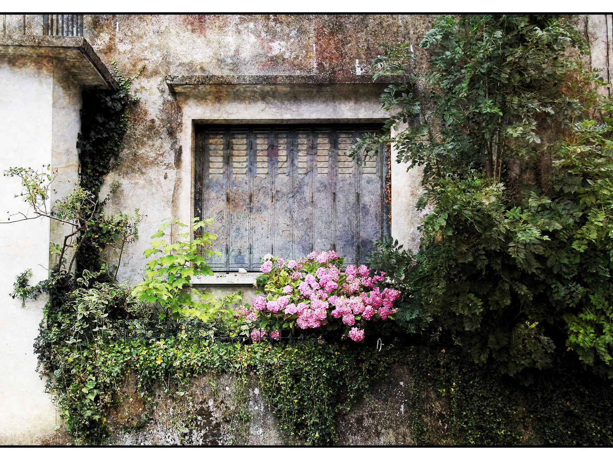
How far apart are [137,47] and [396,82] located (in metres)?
3.59

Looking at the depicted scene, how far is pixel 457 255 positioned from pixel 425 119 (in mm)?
1996

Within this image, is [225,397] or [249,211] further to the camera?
[249,211]

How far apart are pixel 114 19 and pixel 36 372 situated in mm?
4643

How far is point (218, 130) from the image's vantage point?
541 cm

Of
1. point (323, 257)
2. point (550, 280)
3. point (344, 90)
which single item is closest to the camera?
point (550, 280)

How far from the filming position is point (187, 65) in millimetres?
5127

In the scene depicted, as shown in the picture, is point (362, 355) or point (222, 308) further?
point (222, 308)

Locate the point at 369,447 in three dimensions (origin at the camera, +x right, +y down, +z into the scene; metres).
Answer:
(0.66, 2.24, 3.76)

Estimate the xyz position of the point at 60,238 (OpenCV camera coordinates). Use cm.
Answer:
(-302, 11, 459)

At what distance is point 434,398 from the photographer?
3.82 meters

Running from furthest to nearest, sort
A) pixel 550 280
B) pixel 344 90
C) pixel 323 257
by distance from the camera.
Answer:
pixel 344 90 > pixel 323 257 > pixel 550 280

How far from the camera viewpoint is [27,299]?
14.1 ft

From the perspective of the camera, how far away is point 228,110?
516 cm

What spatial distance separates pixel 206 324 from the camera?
4.15m

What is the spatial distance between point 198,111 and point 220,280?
238cm

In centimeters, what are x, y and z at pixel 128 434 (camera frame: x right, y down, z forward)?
(-183, 211, 382)

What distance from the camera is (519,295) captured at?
347cm

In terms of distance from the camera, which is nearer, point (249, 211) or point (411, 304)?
point (411, 304)

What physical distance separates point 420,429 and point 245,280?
2.75 metres

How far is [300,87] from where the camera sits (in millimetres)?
5016

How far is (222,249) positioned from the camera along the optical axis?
534cm

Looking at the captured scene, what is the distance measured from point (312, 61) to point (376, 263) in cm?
295
